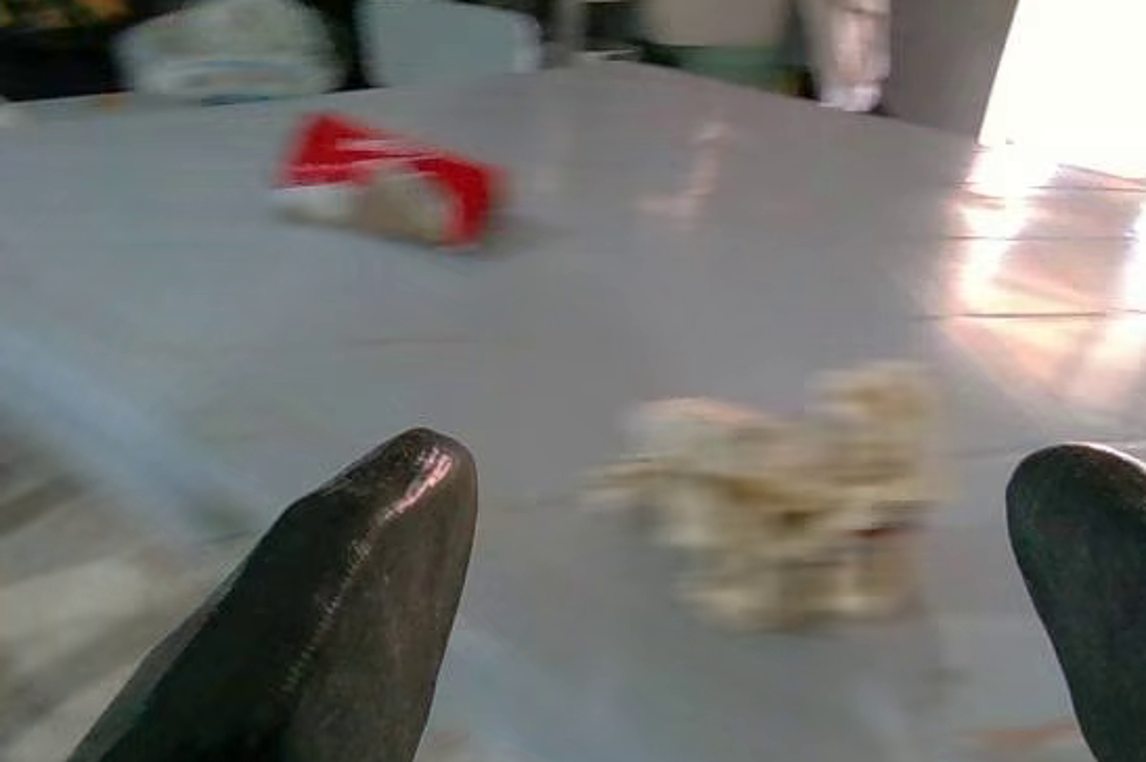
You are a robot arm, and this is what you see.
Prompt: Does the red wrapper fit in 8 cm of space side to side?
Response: yep

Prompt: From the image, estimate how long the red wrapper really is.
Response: 10.8 cm

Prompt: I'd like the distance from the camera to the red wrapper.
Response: 40.6 cm

